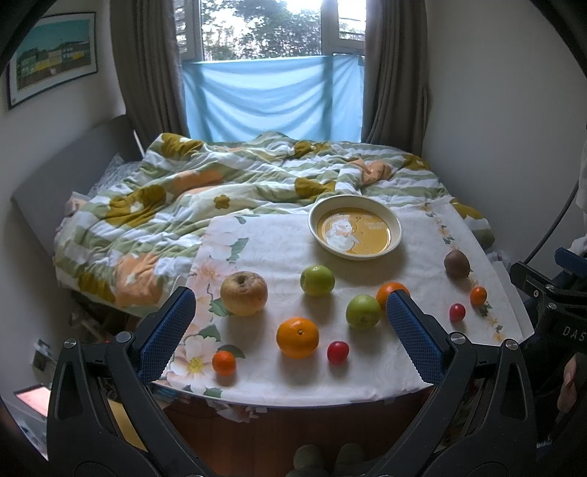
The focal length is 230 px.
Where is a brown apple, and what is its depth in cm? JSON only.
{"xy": [243, 292], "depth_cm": 29.9}
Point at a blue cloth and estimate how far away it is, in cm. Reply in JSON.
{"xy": [272, 95], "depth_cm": 140.8}
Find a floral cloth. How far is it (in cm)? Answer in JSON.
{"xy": [279, 242], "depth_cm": 46.0}
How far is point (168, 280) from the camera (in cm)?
61.3
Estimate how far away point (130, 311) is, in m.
0.60
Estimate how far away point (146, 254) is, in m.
0.69
